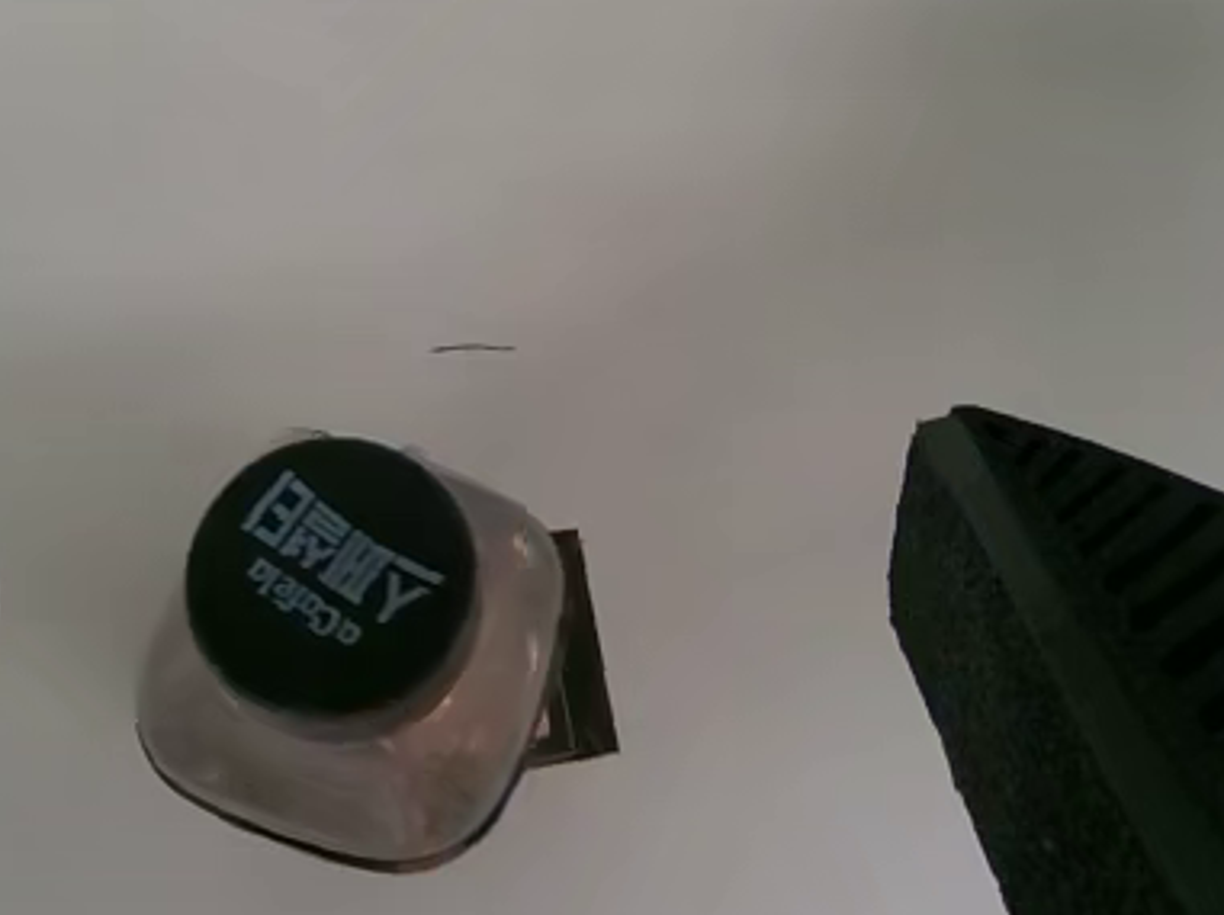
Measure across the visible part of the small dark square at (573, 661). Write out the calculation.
Physical size ≈ 5.9 cm
Edge pixels: (573, 531), (573, 762)
Size in the image = 762 - 531 = 231 px
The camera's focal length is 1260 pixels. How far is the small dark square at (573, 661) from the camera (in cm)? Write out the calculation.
Depth = focal length * physical size / size in the image = 1260 * 5.9 / 231 = 32.2 cm
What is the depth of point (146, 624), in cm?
32.2
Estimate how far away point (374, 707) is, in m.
0.155
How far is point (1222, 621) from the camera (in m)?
0.084
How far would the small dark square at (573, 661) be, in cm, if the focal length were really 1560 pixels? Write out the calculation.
Depth = focal length * physical size / size in the image = 1560 * 5.9 / 231 = 39.8 cm
